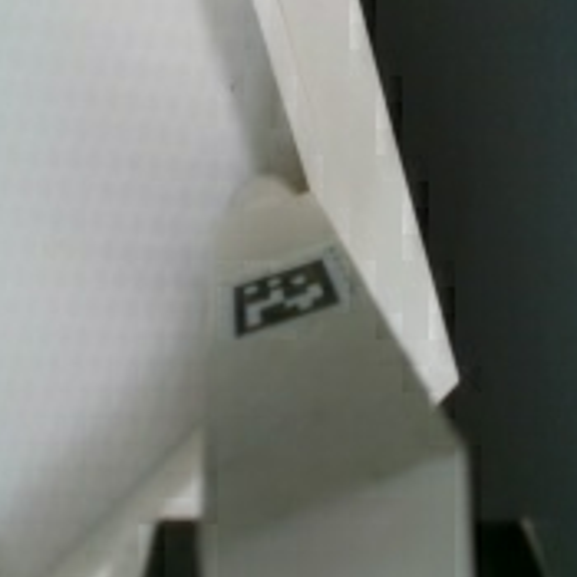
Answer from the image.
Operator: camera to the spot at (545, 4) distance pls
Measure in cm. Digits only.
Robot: 18.3
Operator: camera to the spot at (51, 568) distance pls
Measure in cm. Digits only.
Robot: 19.7
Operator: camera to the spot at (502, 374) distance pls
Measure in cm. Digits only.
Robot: 20.3
